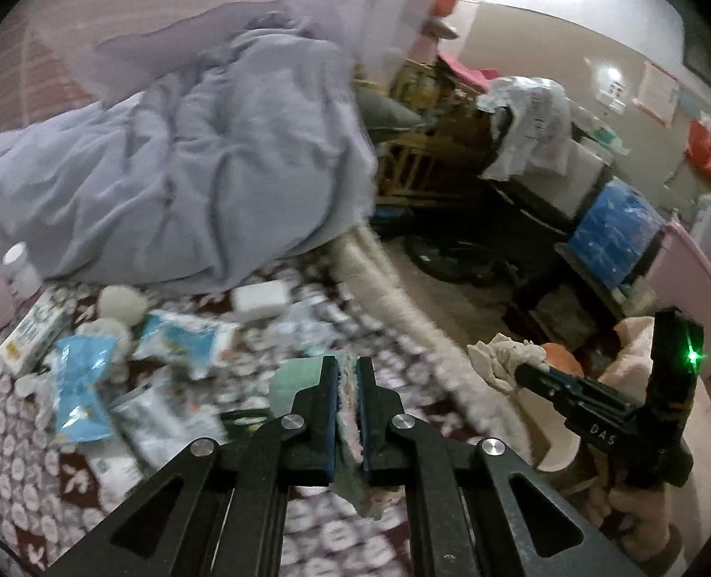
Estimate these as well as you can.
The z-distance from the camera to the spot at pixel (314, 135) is 29.8 cm.
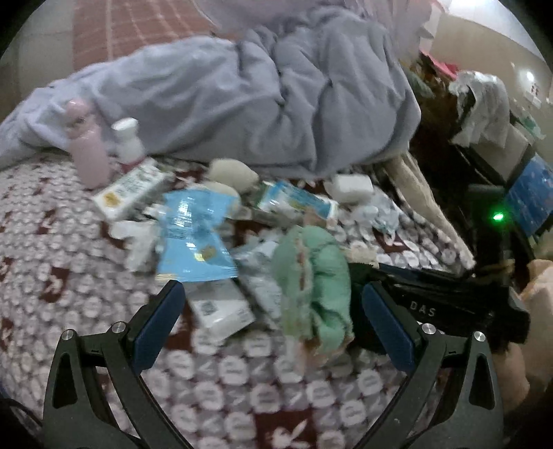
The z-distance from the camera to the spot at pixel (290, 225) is 26.1 cm.
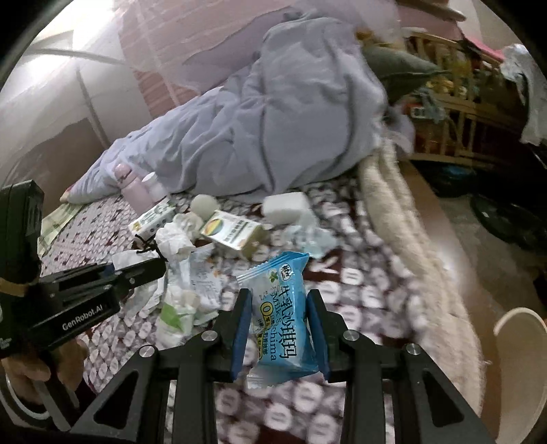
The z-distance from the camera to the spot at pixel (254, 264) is 28.3 cm.
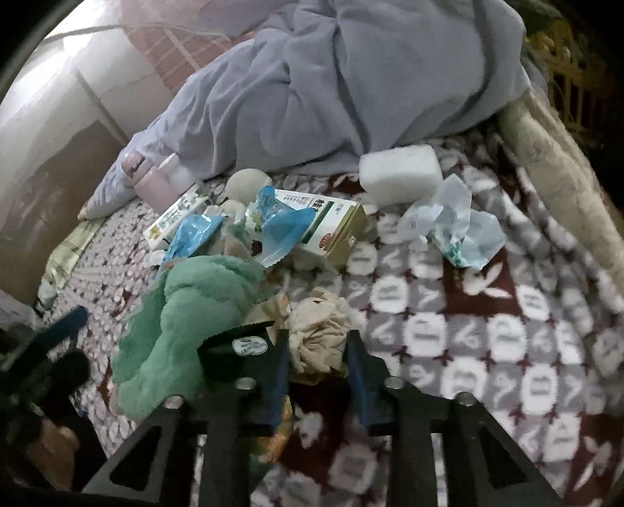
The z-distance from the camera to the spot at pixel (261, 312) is 12.4 cm.
